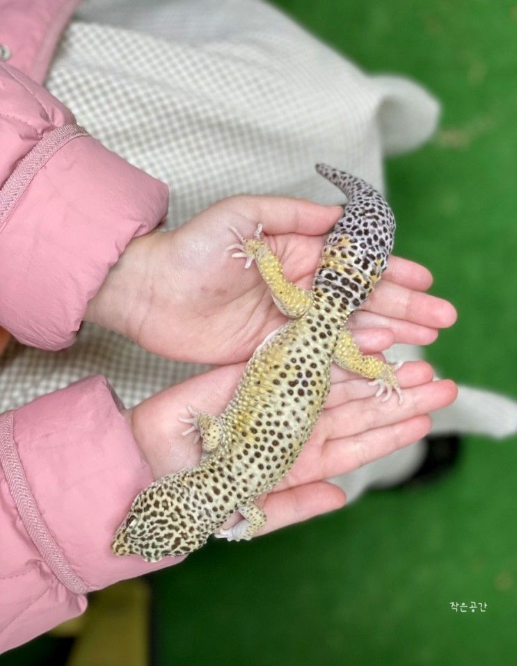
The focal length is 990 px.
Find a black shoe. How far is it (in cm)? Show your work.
Position in the image: (435, 460)
Edges: (410, 487), (458, 436)
Size in the image = sqrt((458 - 410)**2 + (487 - 436)**2) = 70 px
Actual size ~ 7.0 cm
Distance from the camera = focal length * actual size / size in the image = 990 * 7.0 / 70 = 99.0 cm
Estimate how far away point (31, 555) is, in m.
0.67
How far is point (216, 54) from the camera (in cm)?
79.2
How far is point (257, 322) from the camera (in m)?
0.74
